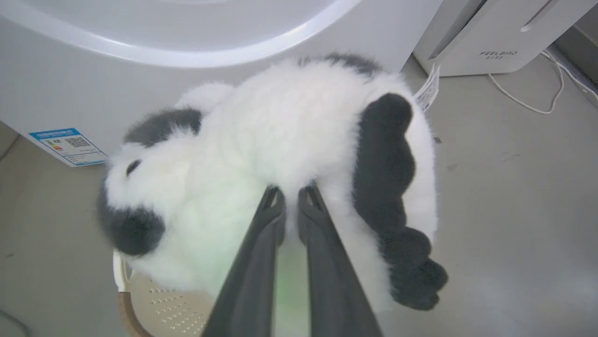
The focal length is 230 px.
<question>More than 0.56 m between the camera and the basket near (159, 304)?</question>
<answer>no</answer>
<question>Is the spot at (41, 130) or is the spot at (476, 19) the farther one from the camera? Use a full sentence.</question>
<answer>Out of the spot at (41, 130) and the spot at (476, 19), the one further from the camera is the spot at (476, 19).</answer>
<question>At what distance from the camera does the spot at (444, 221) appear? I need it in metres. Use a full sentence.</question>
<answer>The spot at (444, 221) lies at roughly 0.475 m from the camera.</answer>
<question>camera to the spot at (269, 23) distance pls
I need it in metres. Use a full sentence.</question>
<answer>Looking through the camera, the spot at (269, 23) is about 0.287 m away.</answer>
